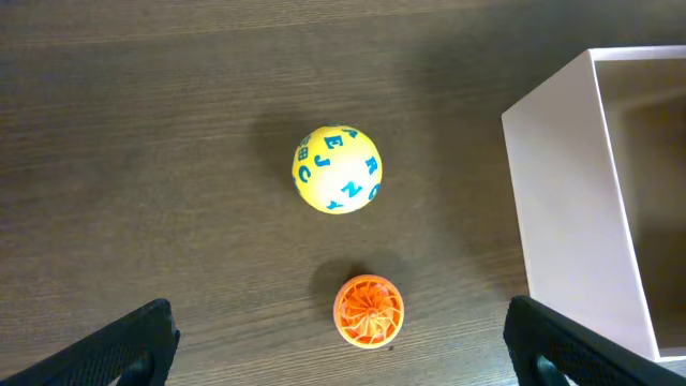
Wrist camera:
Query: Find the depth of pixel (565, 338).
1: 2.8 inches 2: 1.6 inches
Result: 1
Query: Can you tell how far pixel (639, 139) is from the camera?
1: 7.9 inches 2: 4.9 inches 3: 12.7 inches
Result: 3
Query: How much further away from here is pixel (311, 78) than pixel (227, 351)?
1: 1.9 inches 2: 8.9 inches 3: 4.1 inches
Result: 1
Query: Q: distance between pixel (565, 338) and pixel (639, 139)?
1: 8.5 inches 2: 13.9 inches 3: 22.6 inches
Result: 2
